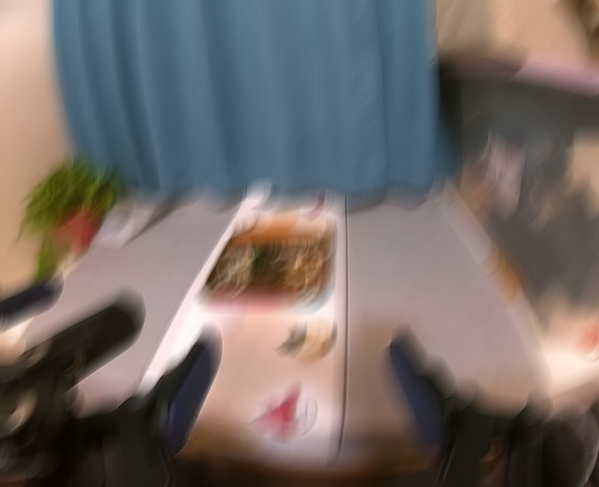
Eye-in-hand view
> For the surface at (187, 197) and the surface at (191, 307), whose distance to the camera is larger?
The surface at (187, 197).
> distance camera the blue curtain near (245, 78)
It's roughly 685 millimetres from the lens.
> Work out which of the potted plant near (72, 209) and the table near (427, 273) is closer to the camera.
That's the table.
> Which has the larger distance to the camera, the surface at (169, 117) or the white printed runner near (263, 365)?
That would be the surface at (169, 117).
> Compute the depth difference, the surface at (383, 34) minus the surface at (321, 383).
The gap is 192 millimetres.
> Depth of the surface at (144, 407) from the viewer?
It's 66 millimetres away.
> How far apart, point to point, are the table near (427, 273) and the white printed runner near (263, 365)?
It comes to 358 millimetres.
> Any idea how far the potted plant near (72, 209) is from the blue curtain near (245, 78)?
Close to 676 millimetres.
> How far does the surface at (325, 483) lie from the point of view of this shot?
Depth: 574 millimetres.
